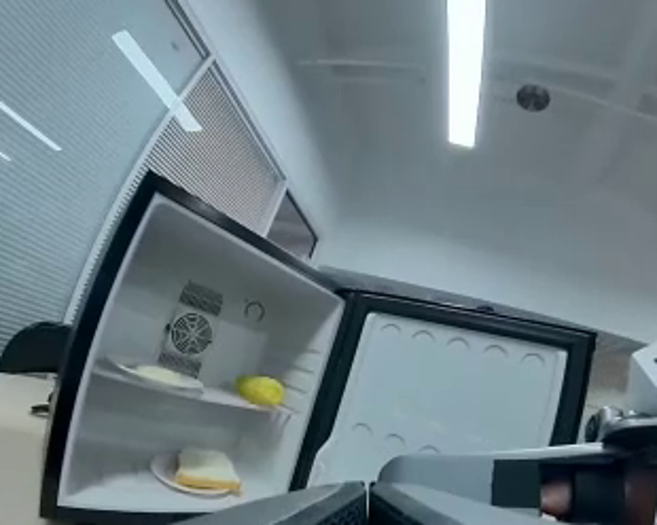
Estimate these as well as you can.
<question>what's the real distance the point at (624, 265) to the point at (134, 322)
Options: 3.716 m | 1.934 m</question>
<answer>3.716 m</answer>
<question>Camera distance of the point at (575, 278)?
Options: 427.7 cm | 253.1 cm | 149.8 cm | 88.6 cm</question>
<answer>253.1 cm</answer>
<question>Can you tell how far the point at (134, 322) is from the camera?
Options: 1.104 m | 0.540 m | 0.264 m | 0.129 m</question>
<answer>0.540 m</answer>
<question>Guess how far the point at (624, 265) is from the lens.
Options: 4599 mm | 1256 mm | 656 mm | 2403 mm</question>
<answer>2403 mm</answer>
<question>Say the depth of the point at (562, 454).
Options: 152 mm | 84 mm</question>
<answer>84 mm</answer>
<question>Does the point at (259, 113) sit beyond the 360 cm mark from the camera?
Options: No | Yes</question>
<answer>No</answer>
